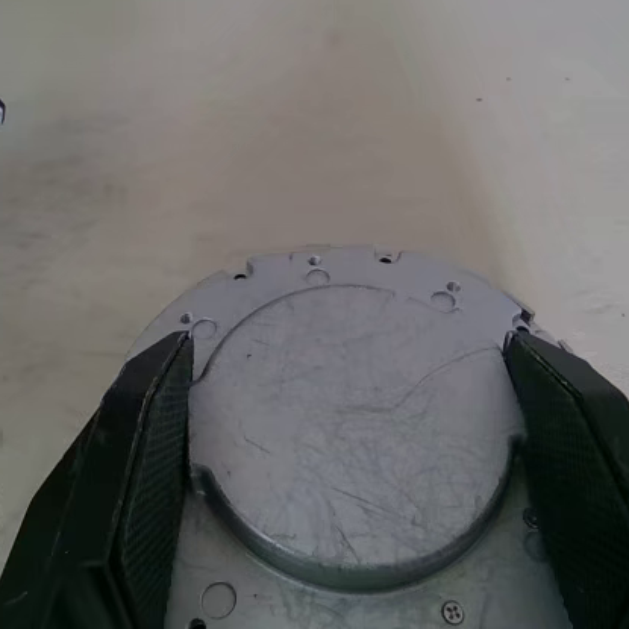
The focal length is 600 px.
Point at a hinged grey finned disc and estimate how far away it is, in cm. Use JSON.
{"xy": [356, 417], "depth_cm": 9.4}
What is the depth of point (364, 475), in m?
0.088
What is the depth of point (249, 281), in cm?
11.8
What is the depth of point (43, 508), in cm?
6.7
